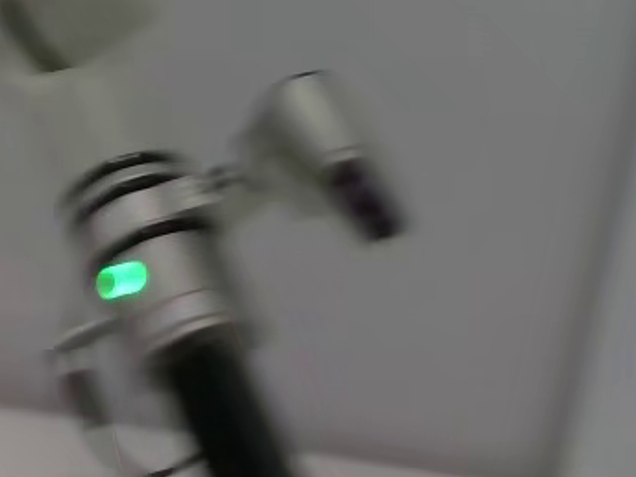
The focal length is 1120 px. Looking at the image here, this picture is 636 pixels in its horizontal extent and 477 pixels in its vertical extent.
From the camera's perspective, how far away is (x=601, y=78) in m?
0.777

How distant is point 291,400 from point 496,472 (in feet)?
0.549

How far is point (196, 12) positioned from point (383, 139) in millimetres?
152

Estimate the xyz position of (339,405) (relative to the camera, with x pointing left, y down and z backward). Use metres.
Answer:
(-0.015, 0.120, -0.810)

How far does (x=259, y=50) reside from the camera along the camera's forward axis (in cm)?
72.2

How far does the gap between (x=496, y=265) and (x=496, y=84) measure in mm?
129

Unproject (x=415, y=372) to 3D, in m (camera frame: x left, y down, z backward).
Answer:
(-0.069, 0.096, -0.814)

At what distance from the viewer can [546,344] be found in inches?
32.62

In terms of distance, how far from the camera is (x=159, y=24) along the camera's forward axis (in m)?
0.706

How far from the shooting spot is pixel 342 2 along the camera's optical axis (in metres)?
0.724

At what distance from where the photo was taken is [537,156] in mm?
783

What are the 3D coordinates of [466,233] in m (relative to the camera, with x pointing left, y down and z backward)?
(-0.103, -0.003, -0.789)

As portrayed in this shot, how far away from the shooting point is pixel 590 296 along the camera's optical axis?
818mm

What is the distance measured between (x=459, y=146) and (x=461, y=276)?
0.094m

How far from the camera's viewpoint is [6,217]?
73.5cm

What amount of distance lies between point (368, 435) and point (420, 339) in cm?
8.1

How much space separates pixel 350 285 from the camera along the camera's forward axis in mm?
785

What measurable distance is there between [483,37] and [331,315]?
216 mm
